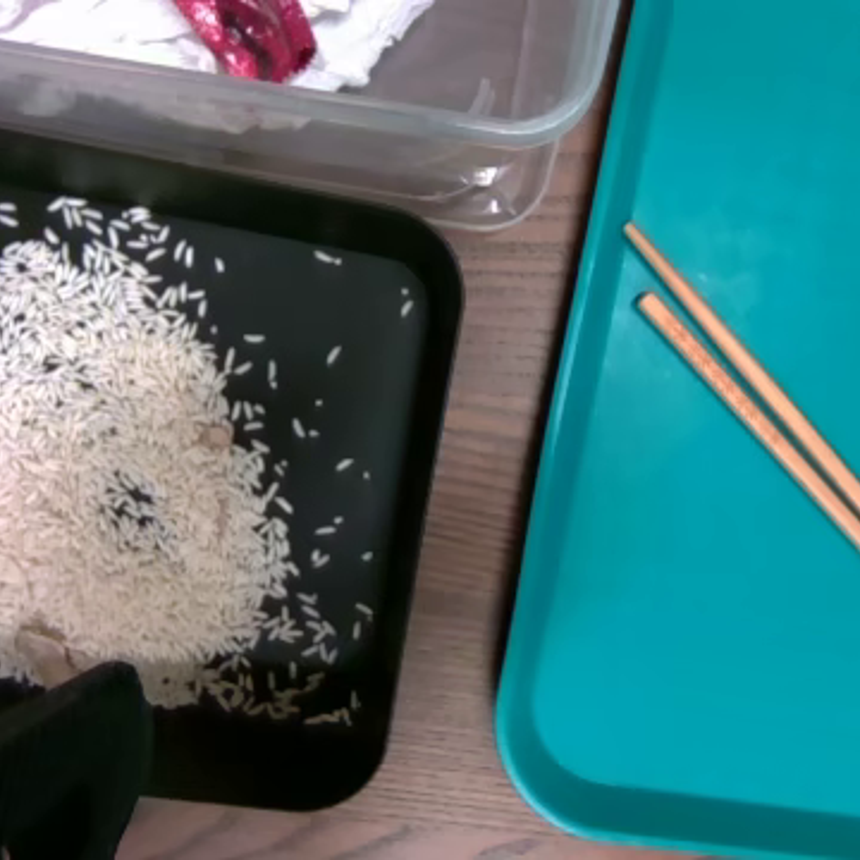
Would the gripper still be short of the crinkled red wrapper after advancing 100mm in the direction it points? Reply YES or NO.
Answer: YES
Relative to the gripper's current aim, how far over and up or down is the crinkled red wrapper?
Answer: You'd go 79mm to the left and 77mm up.
